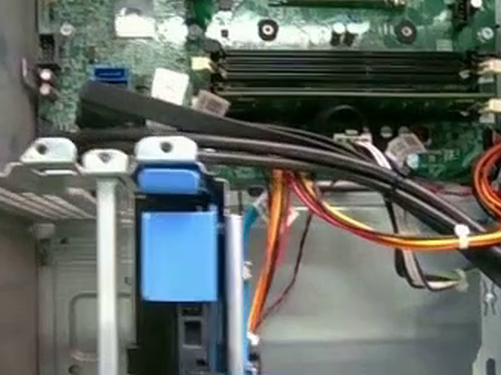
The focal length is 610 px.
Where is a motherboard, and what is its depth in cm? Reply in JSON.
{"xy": [330, 16], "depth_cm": 32.1}
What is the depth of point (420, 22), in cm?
32.4
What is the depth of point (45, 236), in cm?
32.5
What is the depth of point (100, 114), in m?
0.26
